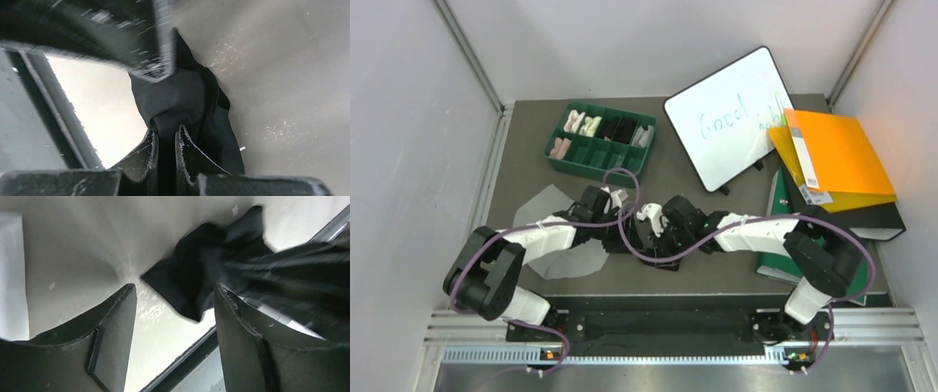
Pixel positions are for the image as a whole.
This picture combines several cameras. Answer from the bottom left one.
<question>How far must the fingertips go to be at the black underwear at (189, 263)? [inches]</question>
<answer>1.1 in.</answer>
